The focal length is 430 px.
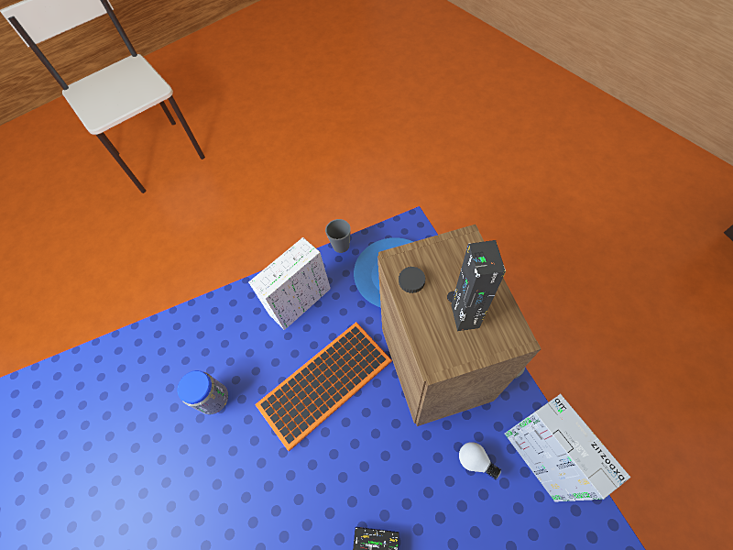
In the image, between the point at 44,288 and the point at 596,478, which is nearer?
the point at 596,478

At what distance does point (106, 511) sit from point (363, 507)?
21.12 inches

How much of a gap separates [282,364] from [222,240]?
1.384 metres

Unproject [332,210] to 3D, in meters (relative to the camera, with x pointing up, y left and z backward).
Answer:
(0.344, 0.183, -2.293)

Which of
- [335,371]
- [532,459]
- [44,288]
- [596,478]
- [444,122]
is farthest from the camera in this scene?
[444,122]

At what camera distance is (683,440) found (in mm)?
1665

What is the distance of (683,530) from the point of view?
1.527 m

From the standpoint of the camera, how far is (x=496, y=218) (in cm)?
220.9

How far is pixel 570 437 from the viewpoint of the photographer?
70.5cm

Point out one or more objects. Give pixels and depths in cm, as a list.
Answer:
- jar [202,392]: 89.1 cm
- keyboard [322,385]: 98.4 cm
- bulb [477,460]: 85.8 cm
- box [291,283]: 95.5 cm

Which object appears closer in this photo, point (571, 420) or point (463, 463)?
point (571, 420)

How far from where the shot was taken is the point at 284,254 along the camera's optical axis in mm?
962

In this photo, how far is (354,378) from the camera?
3.241 feet

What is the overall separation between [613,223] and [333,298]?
5.633 ft

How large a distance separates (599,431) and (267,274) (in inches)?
58.99

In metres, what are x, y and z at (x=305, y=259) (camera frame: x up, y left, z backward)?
(0.033, 0.135, -0.952)

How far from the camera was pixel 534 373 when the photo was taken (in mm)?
1820

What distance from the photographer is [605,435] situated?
5.541 feet
